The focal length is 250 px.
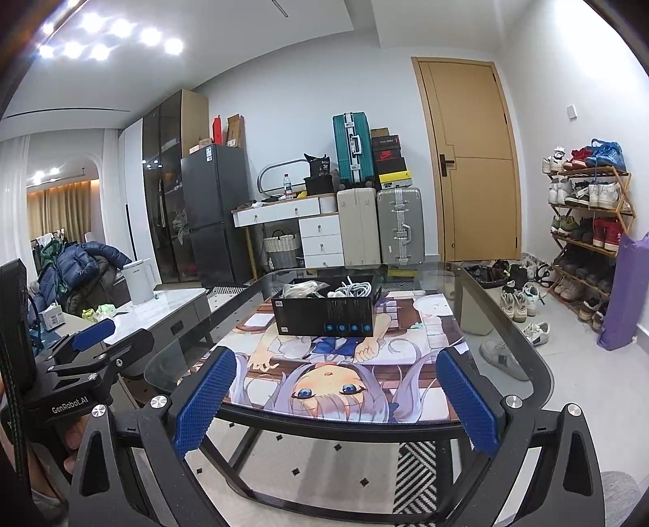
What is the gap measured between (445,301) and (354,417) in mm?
349

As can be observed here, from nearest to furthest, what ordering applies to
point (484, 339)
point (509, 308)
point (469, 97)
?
point (484, 339) → point (509, 308) → point (469, 97)

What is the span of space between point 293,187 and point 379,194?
2.625 feet

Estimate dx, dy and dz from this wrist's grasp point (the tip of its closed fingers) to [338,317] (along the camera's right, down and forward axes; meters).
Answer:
(0.002, 0.025, 0.284)

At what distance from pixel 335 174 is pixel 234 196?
1030 mm

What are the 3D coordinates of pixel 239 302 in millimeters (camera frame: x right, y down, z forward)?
(-284, 64, 688)

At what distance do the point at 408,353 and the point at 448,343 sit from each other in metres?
0.069

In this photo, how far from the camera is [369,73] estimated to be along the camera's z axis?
1.816 m

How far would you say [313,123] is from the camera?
2.114m

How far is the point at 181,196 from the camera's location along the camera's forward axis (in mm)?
2198

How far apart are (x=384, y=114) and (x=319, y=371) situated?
239.5 cm

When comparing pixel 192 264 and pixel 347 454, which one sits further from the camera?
pixel 192 264

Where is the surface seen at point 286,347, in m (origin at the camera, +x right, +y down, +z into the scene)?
(-0.084, 0.112, 0.405)

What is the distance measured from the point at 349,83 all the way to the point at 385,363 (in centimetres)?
259.0

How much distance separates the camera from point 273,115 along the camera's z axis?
7.079 feet

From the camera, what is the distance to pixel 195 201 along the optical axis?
6.883 ft

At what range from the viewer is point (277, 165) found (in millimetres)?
2281

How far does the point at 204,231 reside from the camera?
2.188m

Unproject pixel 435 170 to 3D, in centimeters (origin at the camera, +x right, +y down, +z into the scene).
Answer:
(91.7, -102.6, 203.4)

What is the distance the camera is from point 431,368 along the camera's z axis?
0.307m

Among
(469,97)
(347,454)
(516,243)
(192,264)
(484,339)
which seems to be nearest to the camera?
(484,339)

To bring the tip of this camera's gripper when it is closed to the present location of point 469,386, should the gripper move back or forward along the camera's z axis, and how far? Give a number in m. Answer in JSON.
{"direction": "back", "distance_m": 0.051}

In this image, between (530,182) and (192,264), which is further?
(192,264)

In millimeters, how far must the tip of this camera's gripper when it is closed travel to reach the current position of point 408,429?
168

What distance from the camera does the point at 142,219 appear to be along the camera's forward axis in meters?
2.378

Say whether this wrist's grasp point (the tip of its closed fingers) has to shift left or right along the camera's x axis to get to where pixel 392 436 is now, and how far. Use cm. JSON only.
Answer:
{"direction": "right", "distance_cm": 5.9}

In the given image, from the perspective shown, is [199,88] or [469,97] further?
[199,88]
